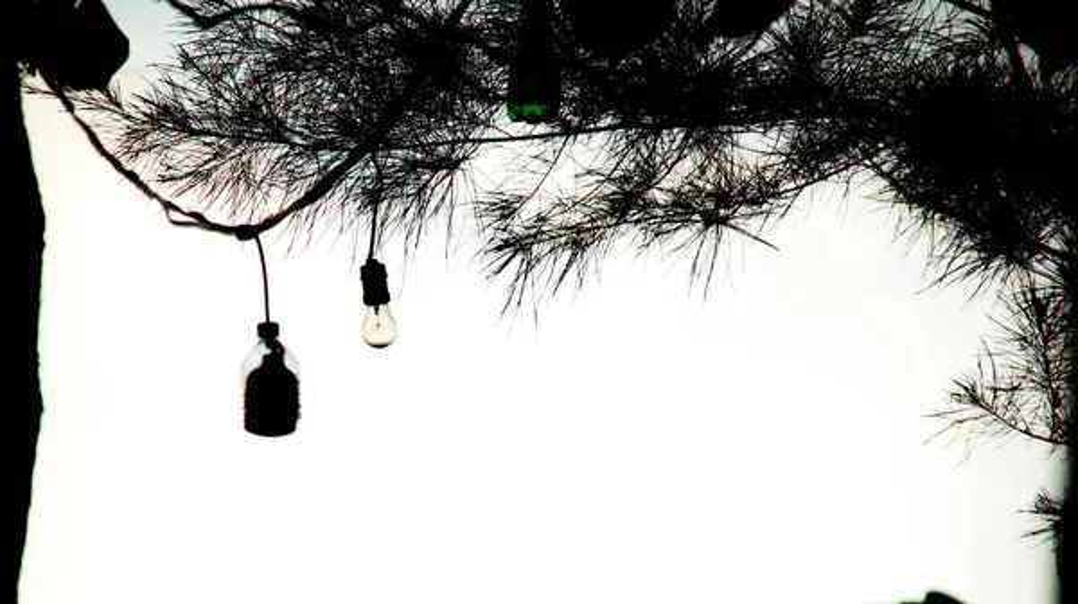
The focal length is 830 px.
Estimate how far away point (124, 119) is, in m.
1.124
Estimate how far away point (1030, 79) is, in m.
0.994
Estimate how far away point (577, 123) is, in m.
1.090
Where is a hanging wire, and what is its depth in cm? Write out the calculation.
Pixel: (374, 209)
Opposite edges: (371, 259), (376, 157)
Span in pixels = √((376 - 371)² + (259 - 157)²) = 102 px
Physical span ≈ 13.5 cm
Depth = focal length · physical span / span in pixels = 830 · 13.5 / 102 = 109.9 cm
